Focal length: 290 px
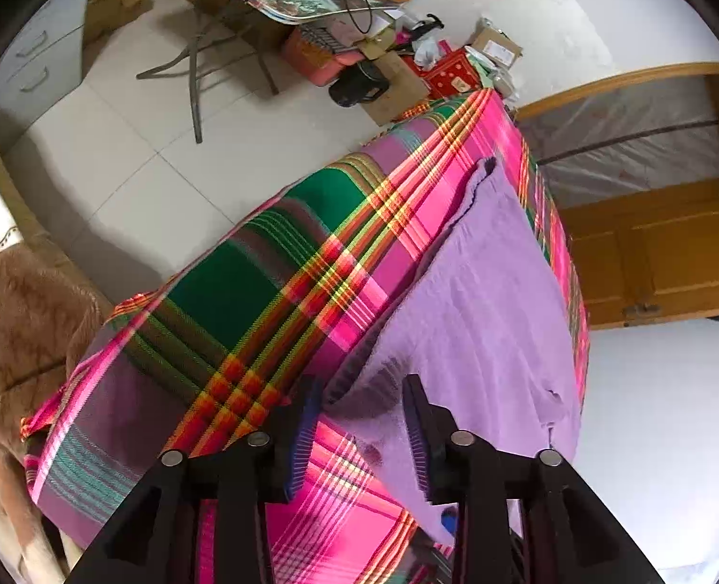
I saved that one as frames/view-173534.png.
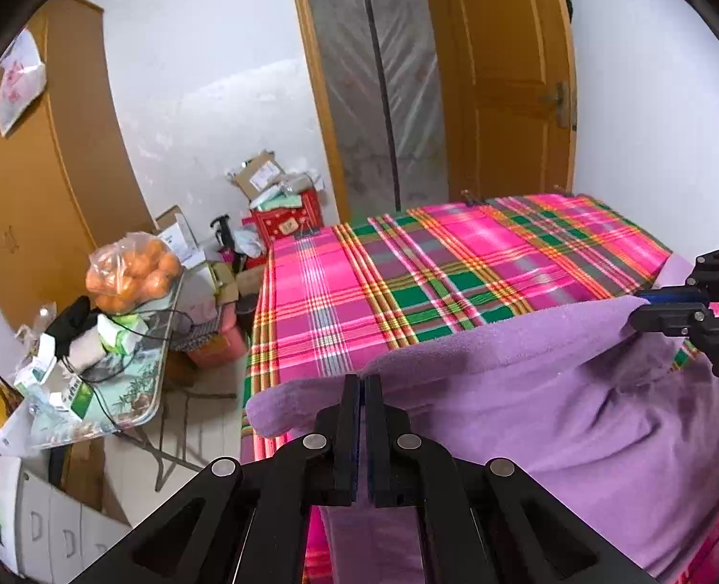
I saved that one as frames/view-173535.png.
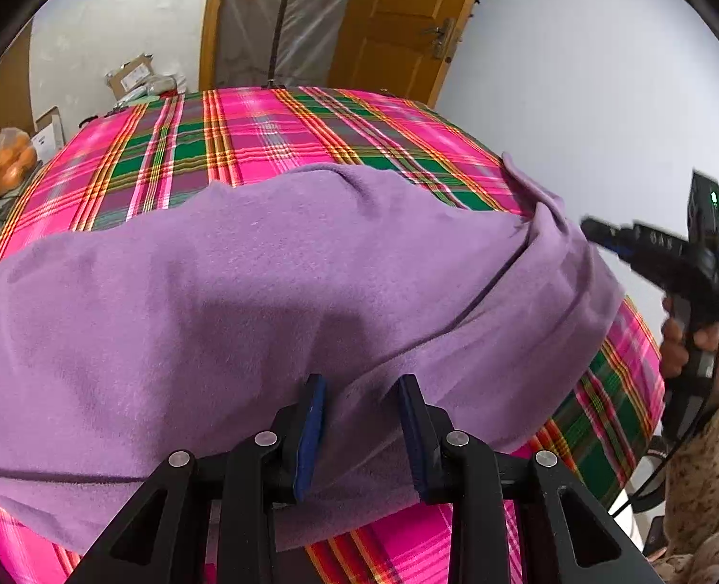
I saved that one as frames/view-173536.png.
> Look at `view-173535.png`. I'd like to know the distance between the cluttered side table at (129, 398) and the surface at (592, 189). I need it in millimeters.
1714 mm
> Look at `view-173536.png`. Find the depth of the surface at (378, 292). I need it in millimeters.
143 mm
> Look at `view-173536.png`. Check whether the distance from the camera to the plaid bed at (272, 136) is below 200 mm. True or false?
False
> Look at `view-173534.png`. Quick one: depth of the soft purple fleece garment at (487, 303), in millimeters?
214 mm
